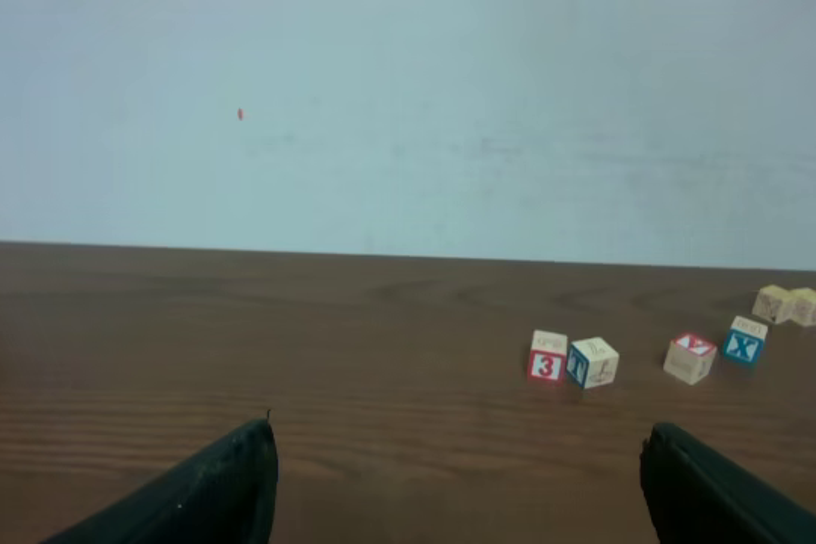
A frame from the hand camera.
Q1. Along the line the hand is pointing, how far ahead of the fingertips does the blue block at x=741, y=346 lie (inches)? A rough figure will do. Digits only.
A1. 12

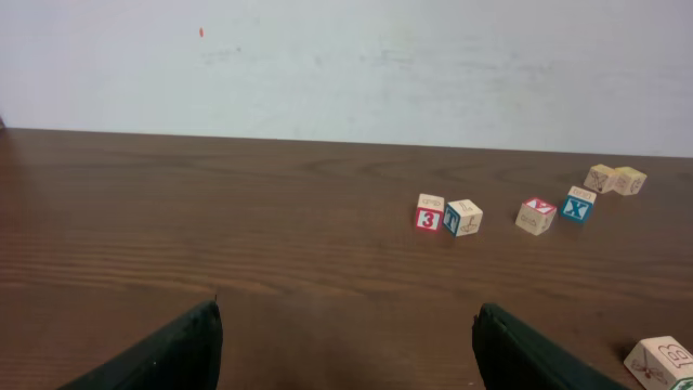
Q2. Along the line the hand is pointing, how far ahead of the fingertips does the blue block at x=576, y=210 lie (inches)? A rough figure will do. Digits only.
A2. 12

